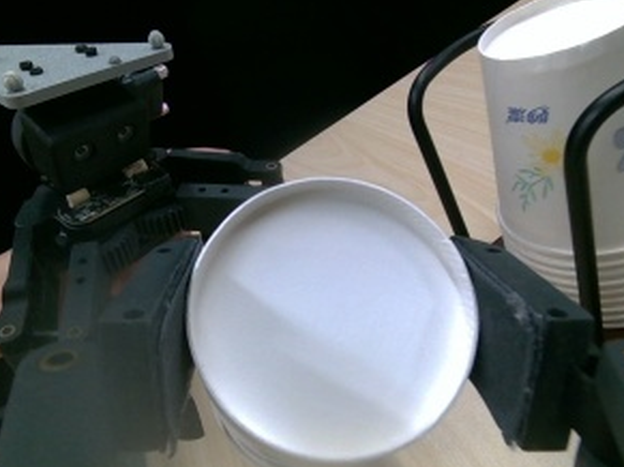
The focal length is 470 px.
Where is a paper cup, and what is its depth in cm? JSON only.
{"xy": [333, 309], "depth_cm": 8.4}
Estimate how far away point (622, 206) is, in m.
0.161
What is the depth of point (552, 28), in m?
0.158
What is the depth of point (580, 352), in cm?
7.1
